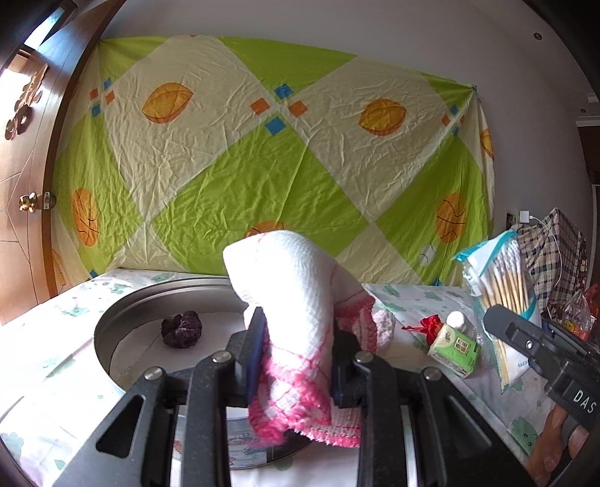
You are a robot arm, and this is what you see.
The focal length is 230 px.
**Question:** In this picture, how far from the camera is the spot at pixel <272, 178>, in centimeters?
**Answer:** 49.4 cm.

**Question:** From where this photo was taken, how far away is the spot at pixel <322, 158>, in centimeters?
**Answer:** The spot at pixel <322, 158> sits about 49.6 cm away.

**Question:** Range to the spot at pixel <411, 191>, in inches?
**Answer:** Maybe 21.3 in.

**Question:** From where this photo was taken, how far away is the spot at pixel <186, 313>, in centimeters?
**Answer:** 26.3 cm, roughly.

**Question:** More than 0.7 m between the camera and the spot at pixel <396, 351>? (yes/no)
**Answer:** no

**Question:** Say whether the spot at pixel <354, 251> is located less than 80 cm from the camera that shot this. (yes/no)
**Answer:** yes

